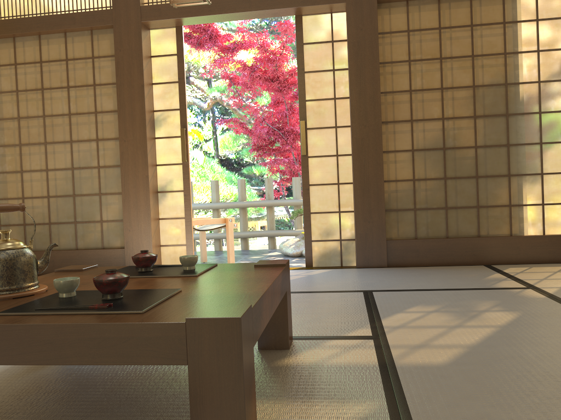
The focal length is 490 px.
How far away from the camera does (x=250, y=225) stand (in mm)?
10530

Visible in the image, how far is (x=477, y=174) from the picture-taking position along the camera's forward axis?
13.2 feet

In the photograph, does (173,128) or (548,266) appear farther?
(173,128)

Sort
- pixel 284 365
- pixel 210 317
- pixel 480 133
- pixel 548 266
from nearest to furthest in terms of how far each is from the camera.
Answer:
pixel 210 317
pixel 284 365
pixel 548 266
pixel 480 133

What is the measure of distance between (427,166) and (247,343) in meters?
3.29

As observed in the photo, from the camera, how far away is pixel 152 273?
6.09ft

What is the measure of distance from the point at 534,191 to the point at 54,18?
4.43 m

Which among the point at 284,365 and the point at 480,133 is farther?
the point at 480,133

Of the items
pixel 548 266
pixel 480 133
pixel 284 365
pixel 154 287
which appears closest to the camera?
pixel 154 287

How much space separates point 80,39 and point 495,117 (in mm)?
3715

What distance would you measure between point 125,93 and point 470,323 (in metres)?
3.43

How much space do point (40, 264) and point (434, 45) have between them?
3.56 meters

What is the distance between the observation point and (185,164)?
4.45 meters

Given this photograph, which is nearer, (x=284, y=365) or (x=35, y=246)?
(x=284, y=365)

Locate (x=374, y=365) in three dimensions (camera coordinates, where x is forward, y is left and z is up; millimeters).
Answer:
(1738, -336, -558)

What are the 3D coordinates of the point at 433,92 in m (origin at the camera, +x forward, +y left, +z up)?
(4.06, -1.28, 0.99)

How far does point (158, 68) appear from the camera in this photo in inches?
176

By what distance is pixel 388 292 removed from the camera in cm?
300

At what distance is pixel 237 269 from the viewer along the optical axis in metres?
1.92

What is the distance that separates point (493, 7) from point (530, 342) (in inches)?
122

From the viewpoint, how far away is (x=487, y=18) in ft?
13.1

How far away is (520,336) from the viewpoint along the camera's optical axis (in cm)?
201

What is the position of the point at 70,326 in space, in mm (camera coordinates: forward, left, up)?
(1145, 495, -274)
